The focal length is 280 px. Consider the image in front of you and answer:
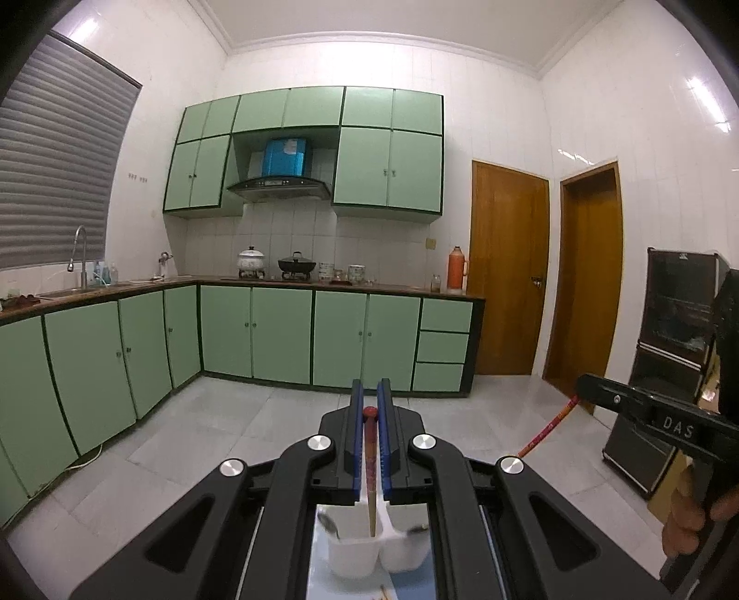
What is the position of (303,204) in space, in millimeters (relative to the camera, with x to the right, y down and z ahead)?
(-576, -961, 2317)

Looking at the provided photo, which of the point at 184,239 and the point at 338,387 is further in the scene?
the point at 184,239

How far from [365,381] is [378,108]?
6.841 ft

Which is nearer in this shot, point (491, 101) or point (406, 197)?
point (406, 197)

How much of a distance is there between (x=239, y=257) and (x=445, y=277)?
169.9cm

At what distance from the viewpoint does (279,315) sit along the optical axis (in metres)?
1.931

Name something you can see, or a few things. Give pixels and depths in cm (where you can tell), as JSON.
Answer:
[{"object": "sink tap", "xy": [84, 274]}, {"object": "spoon", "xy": [329, 524], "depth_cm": 27.7}, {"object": "black cabinet", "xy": [665, 369]}, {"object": "red-tipped chopstick", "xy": [371, 457]}, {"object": "counter", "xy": [324, 284], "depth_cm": 193.4}, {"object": "white two-compartment utensil holder", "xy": [356, 552], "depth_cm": 25.7}]

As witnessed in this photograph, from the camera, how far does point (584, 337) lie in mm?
2057

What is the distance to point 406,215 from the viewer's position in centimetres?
208.8

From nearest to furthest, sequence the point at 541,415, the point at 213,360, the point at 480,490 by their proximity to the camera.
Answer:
the point at 480,490
the point at 541,415
the point at 213,360

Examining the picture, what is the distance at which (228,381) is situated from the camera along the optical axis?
78.76 inches

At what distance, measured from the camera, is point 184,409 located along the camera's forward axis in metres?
1.473

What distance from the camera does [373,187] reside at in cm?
187.2

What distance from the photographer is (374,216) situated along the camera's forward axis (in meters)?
2.220

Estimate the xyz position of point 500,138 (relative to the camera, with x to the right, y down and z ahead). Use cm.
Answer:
(131.0, -174.5, 220.0)

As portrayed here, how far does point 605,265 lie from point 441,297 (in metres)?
1.585

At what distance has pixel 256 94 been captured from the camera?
170.6cm

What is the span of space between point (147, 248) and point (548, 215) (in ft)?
12.251
